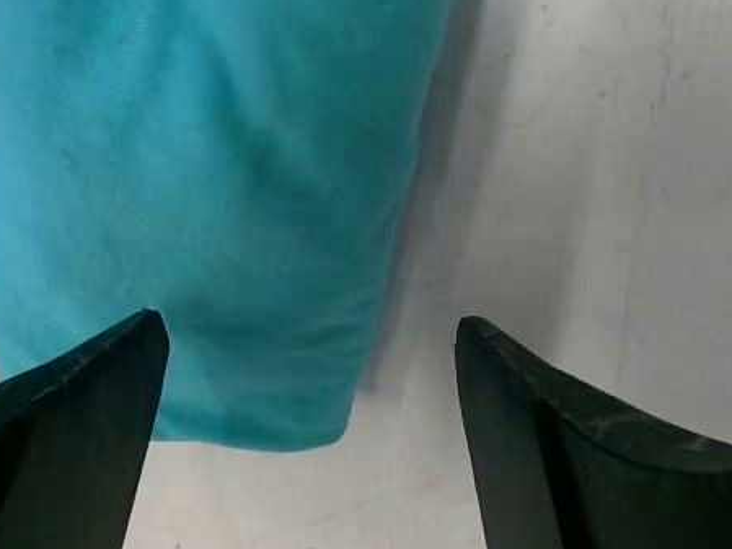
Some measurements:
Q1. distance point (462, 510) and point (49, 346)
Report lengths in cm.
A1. 15.0 cm

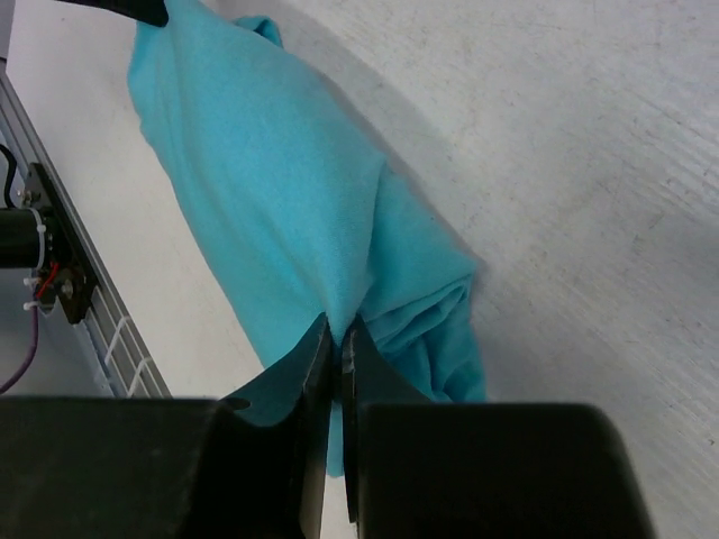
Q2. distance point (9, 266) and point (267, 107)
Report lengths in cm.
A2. 41.7 cm

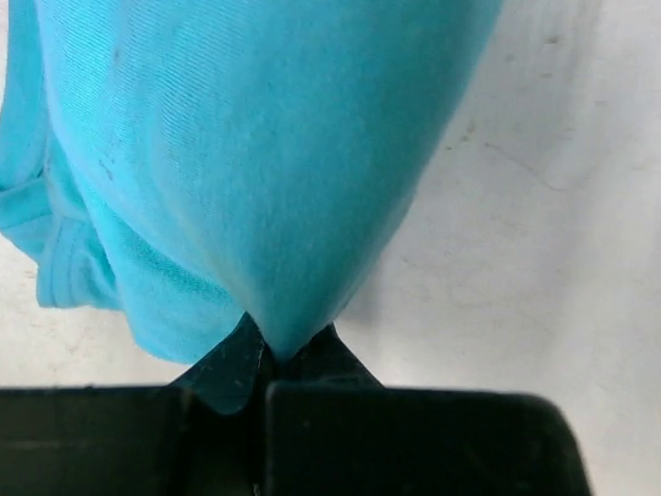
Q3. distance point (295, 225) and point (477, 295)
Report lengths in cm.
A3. 10.8 cm

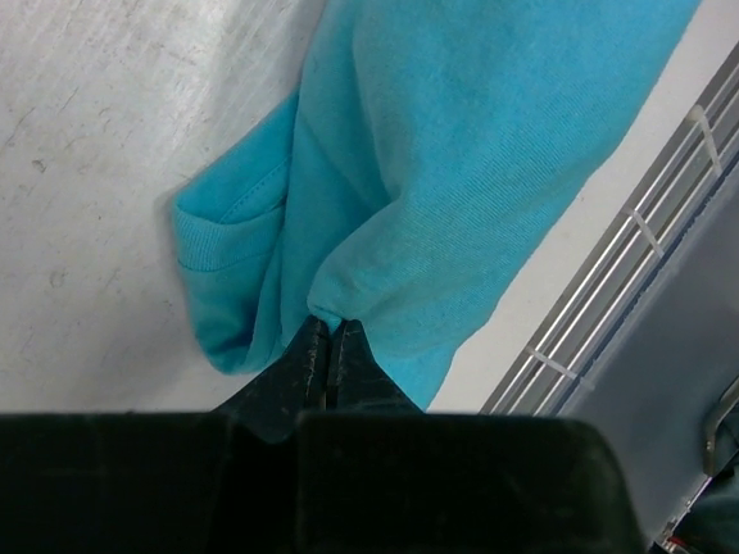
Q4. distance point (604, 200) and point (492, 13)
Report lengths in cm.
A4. 19.8 cm

